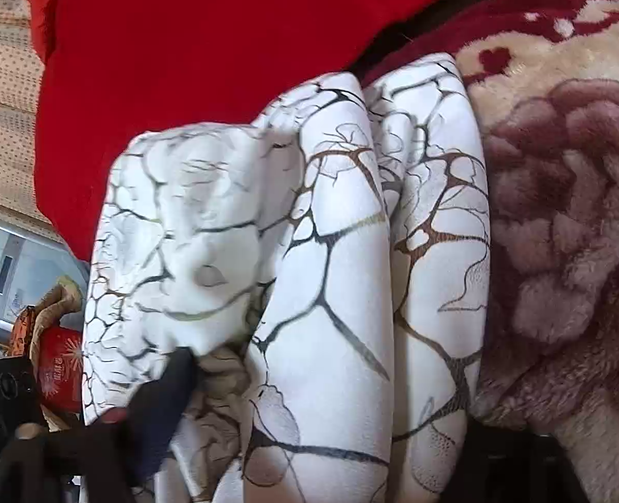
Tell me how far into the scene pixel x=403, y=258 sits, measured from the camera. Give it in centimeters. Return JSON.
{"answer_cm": 8.9}

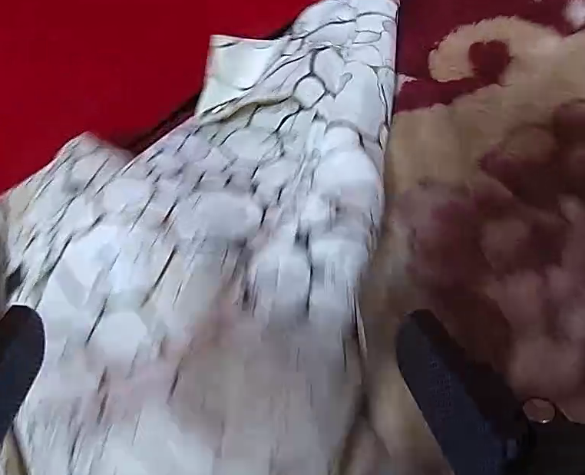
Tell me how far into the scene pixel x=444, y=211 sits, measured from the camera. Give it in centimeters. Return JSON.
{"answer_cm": 13.9}

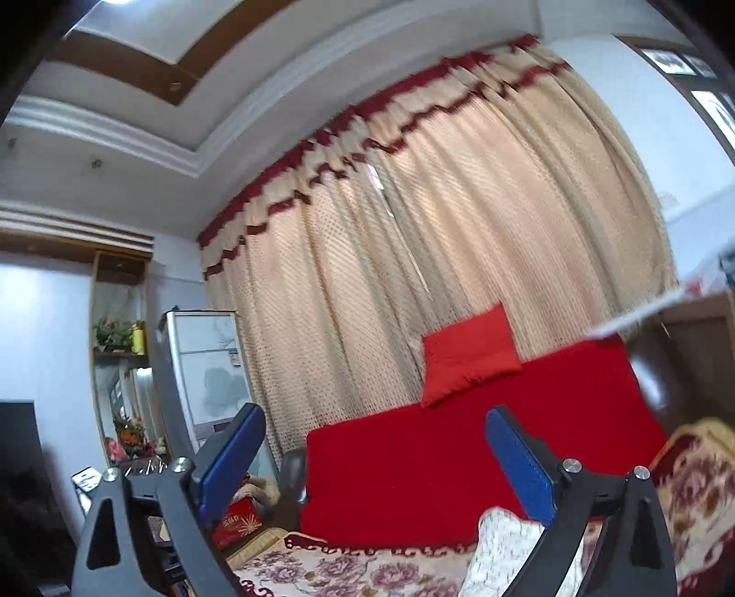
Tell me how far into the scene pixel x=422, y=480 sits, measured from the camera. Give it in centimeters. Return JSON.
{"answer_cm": 84.2}

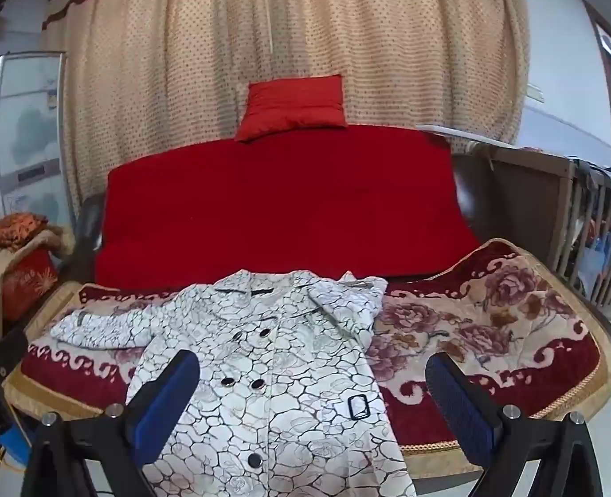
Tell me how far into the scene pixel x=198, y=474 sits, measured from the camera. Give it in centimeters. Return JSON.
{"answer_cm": 24.7}

